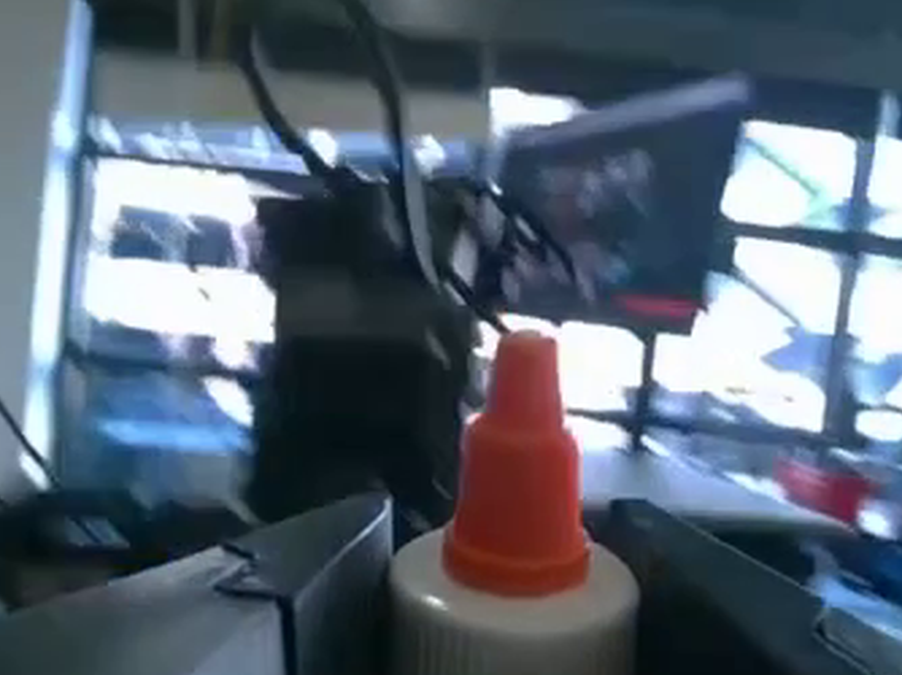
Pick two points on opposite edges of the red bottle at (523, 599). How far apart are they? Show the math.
True size: about 2.6 cm
Endpoints: (392, 599), (635, 599)
Apparent size = 635 - 392 = 243 px
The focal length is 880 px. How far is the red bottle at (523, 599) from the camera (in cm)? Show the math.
Distance from the camera = focal length * true size / apparent size = 880 * 2.6 / 243 = 9.4 cm
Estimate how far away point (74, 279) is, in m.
3.49
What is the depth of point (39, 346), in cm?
345.0
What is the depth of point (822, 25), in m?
3.27
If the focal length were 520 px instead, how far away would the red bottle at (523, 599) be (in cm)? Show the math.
Distance from the camera = focal length * true size / apparent size = 520 * 2.6 / 243 = 5.6 cm
